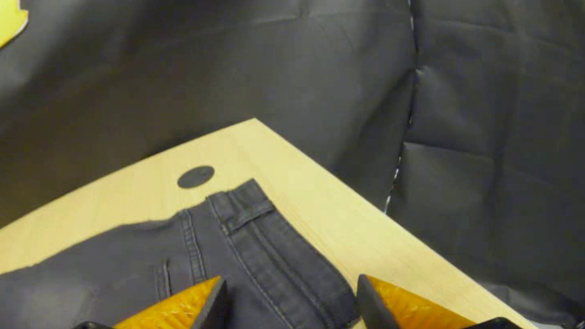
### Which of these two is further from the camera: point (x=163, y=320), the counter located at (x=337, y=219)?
The counter located at (x=337, y=219)

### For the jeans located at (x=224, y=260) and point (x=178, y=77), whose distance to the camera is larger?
Point (x=178, y=77)

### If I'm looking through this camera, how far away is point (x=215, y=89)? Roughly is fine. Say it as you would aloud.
Seventeen inches

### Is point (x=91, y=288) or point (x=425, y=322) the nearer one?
Point (x=425, y=322)

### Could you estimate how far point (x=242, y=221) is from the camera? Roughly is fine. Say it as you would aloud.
Nine inches

